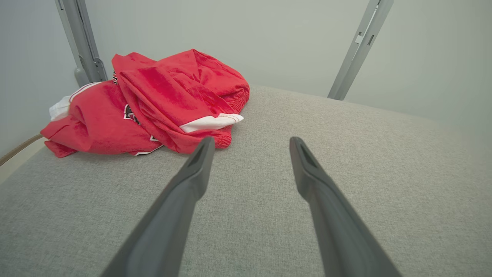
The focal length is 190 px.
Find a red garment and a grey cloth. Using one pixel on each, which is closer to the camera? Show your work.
Red garment: pixel (177, 89), depth ≈ 25.2 cm
Grey cloth: pixel (407, 168), depth ≈ 29.2 cm
Depths: 25.2 < 29.2
Answer: red garment
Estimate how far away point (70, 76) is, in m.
0.619
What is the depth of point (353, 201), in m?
0.233
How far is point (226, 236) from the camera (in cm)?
18.7
